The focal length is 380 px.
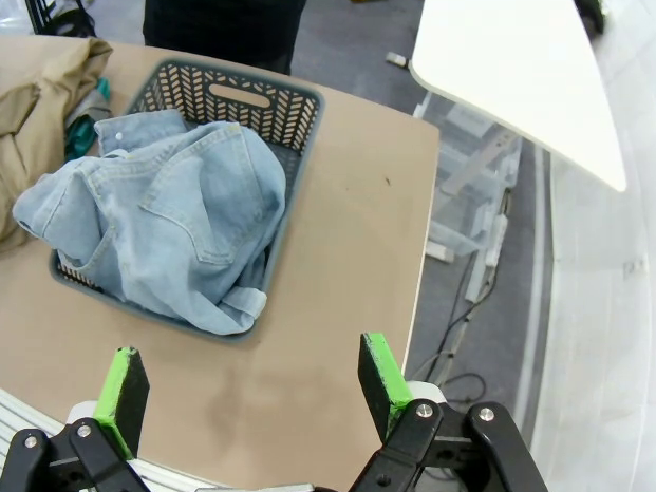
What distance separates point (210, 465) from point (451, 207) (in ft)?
4.750

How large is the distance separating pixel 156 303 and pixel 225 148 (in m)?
0.156

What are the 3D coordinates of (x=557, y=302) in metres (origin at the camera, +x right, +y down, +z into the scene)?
(0.994, 0.240, 1.451)

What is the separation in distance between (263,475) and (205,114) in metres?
0.477

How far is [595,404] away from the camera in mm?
1006

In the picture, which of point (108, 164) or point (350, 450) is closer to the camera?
point (108, 164)

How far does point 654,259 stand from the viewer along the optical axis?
93.7 centimetres

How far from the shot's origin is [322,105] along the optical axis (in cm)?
42.3

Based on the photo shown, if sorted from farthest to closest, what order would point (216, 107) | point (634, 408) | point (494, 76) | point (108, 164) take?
point (634, 408), point (494, 76), point (216, 107), point (108, 164)

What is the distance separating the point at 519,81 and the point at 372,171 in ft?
1.580

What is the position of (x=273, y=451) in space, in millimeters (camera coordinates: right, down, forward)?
(-65, 241, 404)

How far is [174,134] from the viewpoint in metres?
0.416

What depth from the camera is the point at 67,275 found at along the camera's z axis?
0.317m

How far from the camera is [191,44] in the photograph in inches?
25.65

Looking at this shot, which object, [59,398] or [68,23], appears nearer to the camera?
[59,398]

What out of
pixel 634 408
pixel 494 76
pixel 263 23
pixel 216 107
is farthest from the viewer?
pixel 634 408

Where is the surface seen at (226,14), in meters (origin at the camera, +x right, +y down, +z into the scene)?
(-0.182, -0.416, 0.586)

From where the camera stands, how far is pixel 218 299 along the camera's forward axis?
1.191ft

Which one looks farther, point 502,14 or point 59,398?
point 502,14

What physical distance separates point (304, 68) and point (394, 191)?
4.695ft

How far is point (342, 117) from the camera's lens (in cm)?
57.4

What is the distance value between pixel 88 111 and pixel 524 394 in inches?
66.69

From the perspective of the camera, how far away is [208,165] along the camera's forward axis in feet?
1.134
